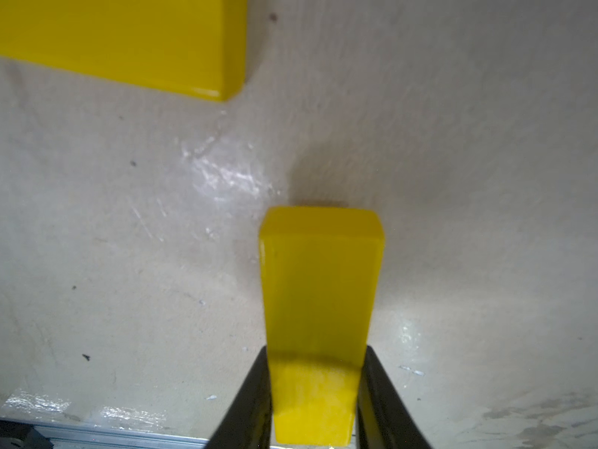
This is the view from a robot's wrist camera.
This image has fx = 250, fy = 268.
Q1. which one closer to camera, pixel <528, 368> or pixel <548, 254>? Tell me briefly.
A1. The nearer one is pixel <548, 254>.

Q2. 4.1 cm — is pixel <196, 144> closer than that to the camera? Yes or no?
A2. No.

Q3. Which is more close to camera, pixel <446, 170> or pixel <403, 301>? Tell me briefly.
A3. The closer one is pixel <446, 170>.

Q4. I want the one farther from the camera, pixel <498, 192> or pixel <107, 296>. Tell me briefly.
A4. Pixel <107, 296> is further away.

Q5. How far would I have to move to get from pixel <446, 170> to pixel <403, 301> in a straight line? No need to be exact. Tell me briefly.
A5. About 5 cm.

